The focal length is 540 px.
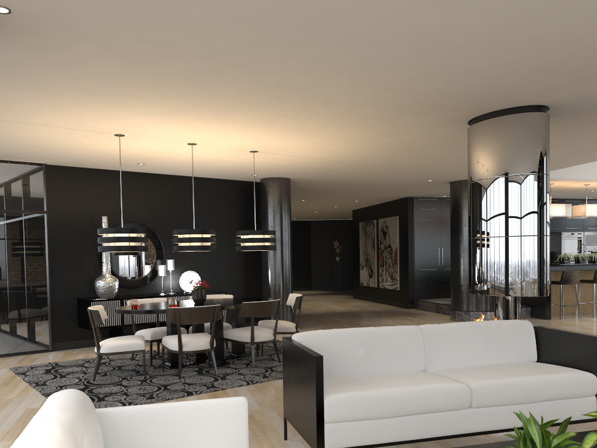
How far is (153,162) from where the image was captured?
26.5 ft

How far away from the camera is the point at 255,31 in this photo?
353 centimetres

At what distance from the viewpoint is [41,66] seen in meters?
4.07

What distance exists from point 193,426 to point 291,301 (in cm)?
552

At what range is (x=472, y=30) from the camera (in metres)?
3.59

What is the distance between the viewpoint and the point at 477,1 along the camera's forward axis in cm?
320

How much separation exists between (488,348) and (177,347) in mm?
3323

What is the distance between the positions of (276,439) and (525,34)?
322 cm

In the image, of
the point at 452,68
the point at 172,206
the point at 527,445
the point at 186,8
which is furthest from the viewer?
the point at 172,206

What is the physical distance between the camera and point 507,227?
17.7 feet

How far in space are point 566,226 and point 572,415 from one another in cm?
1225

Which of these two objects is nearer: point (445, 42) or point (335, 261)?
point (445, 42)

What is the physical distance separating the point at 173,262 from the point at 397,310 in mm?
6187

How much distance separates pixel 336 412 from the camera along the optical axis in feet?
10.1

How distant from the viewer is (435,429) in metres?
3.25

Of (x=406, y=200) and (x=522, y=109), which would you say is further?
(x=406, y=200)

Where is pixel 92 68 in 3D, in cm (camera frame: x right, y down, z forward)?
(-152, -114, 414)

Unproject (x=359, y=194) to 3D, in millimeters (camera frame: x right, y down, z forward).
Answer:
(1407, -671, 12678)

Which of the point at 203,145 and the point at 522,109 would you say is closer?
the point at 522,109

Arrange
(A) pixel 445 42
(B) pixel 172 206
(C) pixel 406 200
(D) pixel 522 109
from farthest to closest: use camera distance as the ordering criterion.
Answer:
(C) pixel 406 200
(B) pixel 172 206
(D) pixel 522 109
(A) pixel 445 42

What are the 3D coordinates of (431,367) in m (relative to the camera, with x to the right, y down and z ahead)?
(0.97, 1.04, 3.89)

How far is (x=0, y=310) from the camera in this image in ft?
24.6

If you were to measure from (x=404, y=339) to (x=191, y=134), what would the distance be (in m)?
3.65
